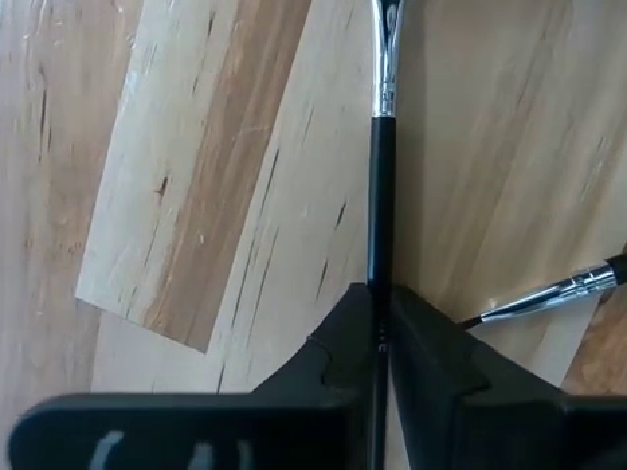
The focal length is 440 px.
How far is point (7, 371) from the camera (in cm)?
13.1
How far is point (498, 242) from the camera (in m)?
0.100
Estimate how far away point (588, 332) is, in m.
0.098
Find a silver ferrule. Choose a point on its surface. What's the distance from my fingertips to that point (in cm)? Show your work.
Where the fingertips would meet: at (387, 308), depth ≈ 11.0 cm
Silver ferrule: at (592, 281), depth ≈ 9.5 cm
Forward = object depth − fingertip depth = 9.5 − 11.0 = -1.5 cm
Right of the fingertips ≈ 4.4 cm
Down from the fingertips ≈ -0.8 cm
Total distance = √(forward² + right² + down²) = √((-1.5)² + 4.4² + (-0.8)²) = 4.7 cm
